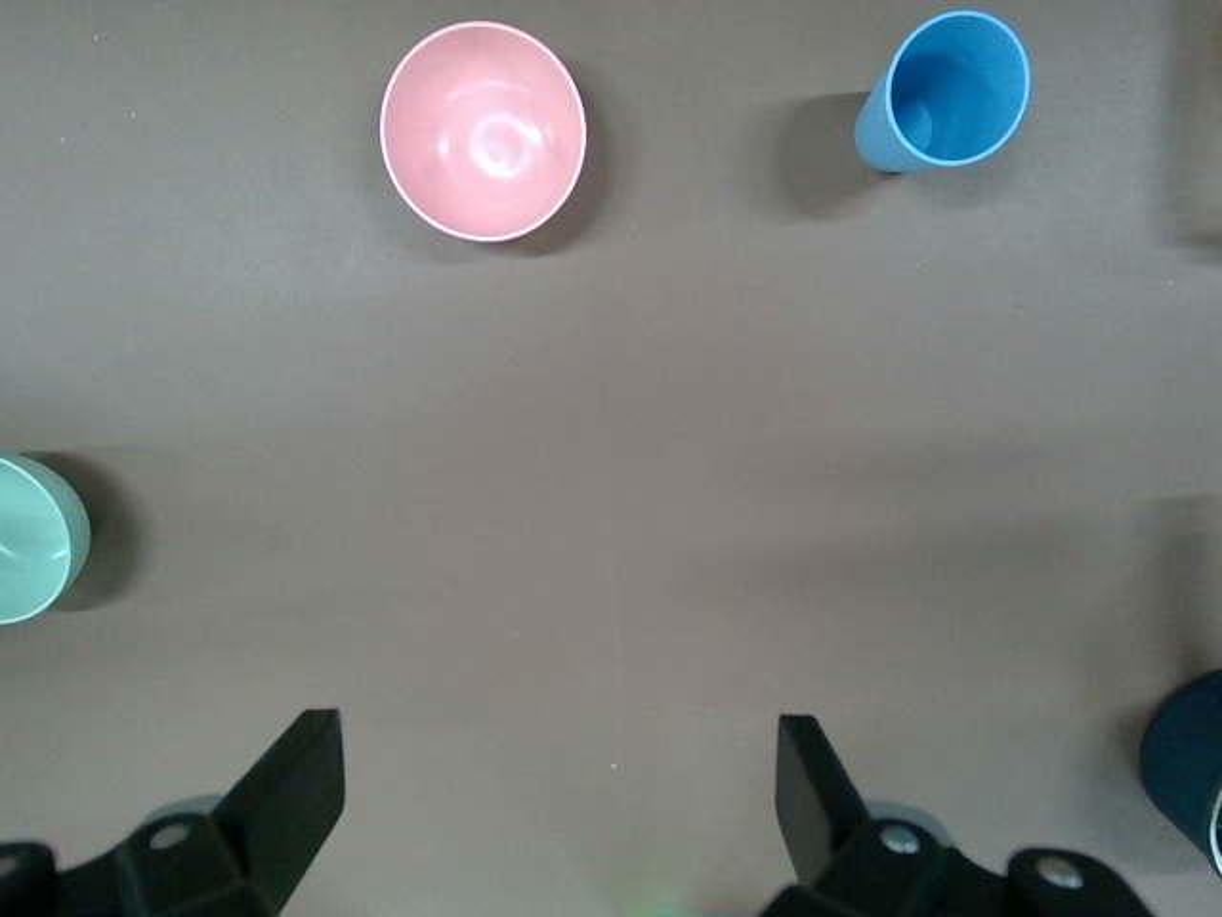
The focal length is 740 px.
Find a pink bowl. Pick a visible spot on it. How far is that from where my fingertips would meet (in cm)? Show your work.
Where the fingertips would meet: pixel (567, 730), depth ≈ 16.4 cm
Pink bowl: pixel (482, 106), depth ≈ 50.9 cm
Forward = object depth - fingertip depth = 50.9 - 16.4 = 34.5 cm
Right of the fingertips ≈ -8.2 cm
Down from the fingertips ≈ -30.6 cm
Straight-line distance = √(forward² + right² + down²) = √(34.5² + (-8.2)² + (-30.6)²) = 46.8 cm
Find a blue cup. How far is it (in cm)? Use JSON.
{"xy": [948, 104], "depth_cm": 49.5}
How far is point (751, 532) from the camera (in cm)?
58.1
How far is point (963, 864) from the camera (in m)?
0.105
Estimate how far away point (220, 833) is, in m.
0.111
